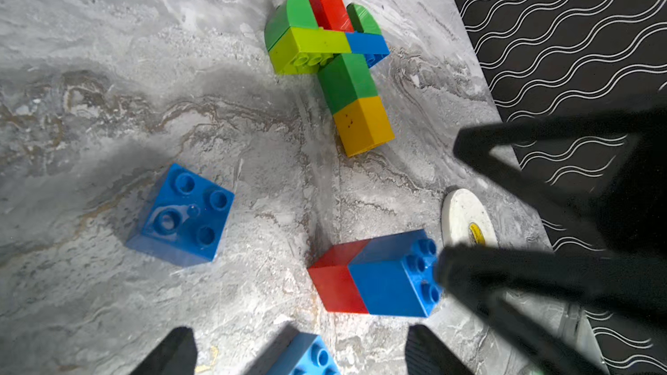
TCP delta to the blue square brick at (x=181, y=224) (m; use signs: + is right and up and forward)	(-0.051, 0.014, 0.042)
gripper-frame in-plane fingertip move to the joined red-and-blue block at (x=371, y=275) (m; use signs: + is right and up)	(0.038, -0.035)
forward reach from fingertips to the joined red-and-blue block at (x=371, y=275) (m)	0.064
